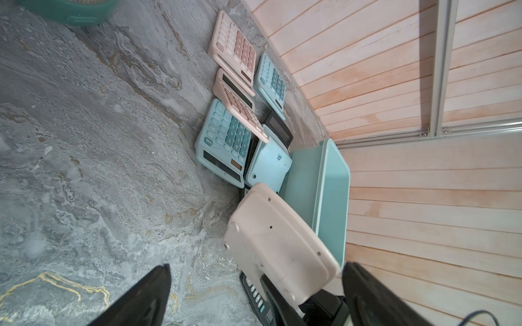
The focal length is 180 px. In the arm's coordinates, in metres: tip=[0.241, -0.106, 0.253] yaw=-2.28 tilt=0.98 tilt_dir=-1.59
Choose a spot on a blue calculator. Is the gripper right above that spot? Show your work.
Blue calculator: pixel (223, 137)
Spot straight below the gripper: (124, 217)
Error right in the image ≈ 0.149 m
Error up in the image ≈ 0.126 m
Image right, in the arm's axes = (cos(yaw), sin(yaw)) = (cos(-2.28), sin(-2.28)) = (-0.651, -0.759)
Image up, in the arm's axes = (-sin(yaw), cos(yaw)) = (0.759, -0.651)
Move = error right × image right + error up × image up = 0.149 × (-0.651, -0.759) + 0.126 × (0.759, -0.651) = (-0.001, -0.195) m
Goal = tip + move = (0.241, -0.106) + (-0.001, -0.195) = (0.240, -0.301) m
Length of the move = √((-0.001)² + (-0.195)²) = 0.195 m
Lined up (within 0.02 m)? 0.195 ≥ 0.02, so no
